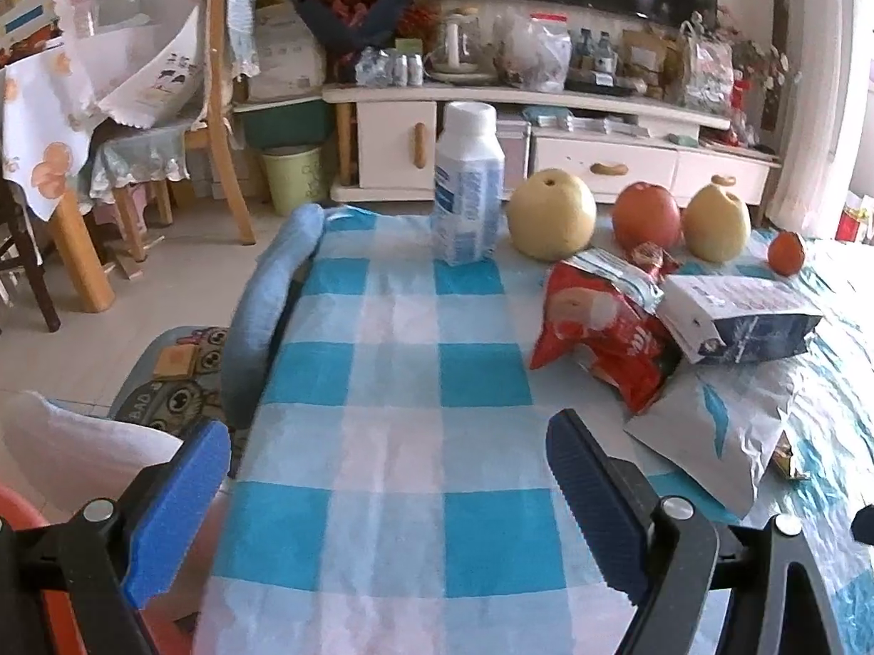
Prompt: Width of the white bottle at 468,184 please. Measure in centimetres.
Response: 5.7 centimetres

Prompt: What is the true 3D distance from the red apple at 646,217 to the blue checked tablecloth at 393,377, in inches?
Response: 11.1 inches

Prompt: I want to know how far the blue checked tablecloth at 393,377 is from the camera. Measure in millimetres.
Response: 272 millimetres

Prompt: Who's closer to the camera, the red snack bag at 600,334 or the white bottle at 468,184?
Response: the red snack bag

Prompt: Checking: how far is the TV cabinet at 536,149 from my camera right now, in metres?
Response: 1.266 metres

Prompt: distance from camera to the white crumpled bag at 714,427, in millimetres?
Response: 187 millimetres

